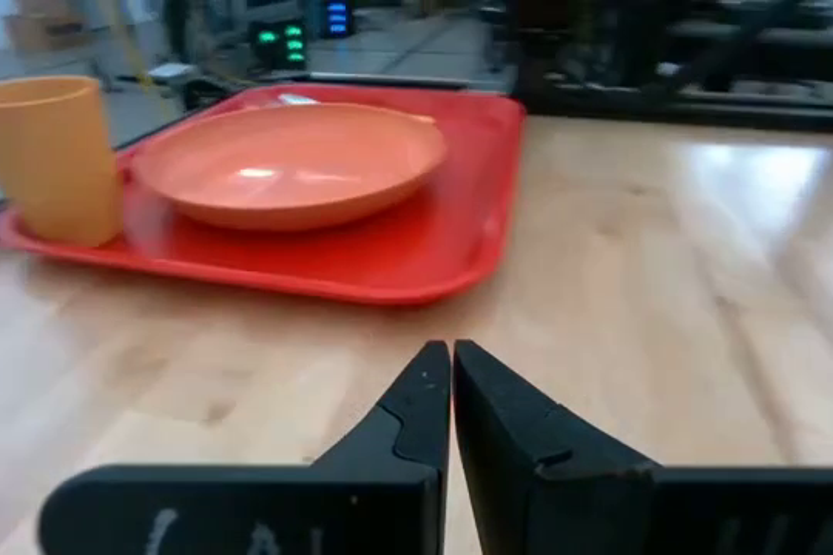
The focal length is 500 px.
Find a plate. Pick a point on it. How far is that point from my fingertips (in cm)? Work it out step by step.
Where the fingertips would meet: at (445, 369), depth ≈ 11.0 cm
Plate: at (287, 159), depth ≈ 48.9 cm
Ahead = object depth − fingertip depth = 48.9 − 11.0 = 37.9 cm
Right of the fingertips ≈ -11.9 cm
Down from the fingertips ≈ -13.9 cm
Distance = √(ahead² + right² + down²) = √(37.9² + (-11.9)² + (-13.9)²) = 42.1 cm
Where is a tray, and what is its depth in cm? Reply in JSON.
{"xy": [426, 253], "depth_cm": 35.7}
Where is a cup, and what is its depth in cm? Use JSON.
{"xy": [43, 154], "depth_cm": 30.2}
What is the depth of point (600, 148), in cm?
56.3
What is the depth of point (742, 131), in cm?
62.1
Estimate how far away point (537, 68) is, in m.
0.61
